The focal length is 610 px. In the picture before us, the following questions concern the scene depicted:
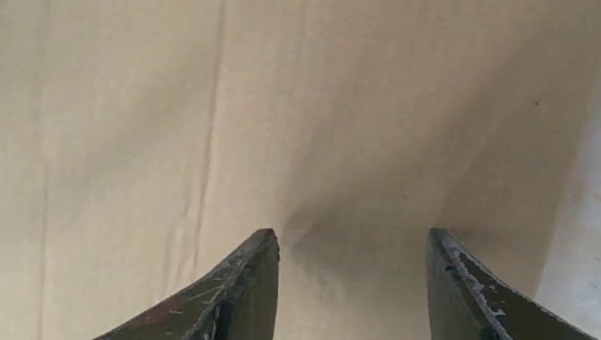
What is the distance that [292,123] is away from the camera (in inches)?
6.01

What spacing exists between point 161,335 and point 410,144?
0.08m

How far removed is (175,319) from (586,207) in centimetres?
12.1

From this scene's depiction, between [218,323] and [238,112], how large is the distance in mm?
73

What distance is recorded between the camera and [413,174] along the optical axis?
15.1cm

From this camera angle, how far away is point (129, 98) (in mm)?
160

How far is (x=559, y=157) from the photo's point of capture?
0.15m

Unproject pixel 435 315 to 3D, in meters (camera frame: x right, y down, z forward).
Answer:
(0.029, 0.031, 0.127)

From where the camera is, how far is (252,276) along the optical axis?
0.11 metres

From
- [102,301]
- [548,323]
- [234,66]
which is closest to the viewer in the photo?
[548,323]

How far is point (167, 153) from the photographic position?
16.3cm

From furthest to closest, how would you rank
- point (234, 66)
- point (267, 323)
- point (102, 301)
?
point (102, 301)
point (234, 66)
point (267, 323)

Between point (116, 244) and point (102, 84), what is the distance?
1.76 inches

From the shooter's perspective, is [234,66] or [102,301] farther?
[102,301]

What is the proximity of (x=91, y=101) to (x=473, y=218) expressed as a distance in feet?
0.34

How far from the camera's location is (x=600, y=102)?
0.504ft

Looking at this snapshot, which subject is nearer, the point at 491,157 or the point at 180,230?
the point at 491,157

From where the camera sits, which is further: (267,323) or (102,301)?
(102,301)

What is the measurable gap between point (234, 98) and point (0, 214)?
79mm

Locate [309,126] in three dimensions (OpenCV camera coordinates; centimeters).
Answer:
(0.3, -1.1, 15.2)

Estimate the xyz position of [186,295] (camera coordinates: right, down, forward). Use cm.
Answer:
(-1.8, 2.1, 10.2)

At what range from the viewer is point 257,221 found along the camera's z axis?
0.16m

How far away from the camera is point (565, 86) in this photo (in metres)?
0.14
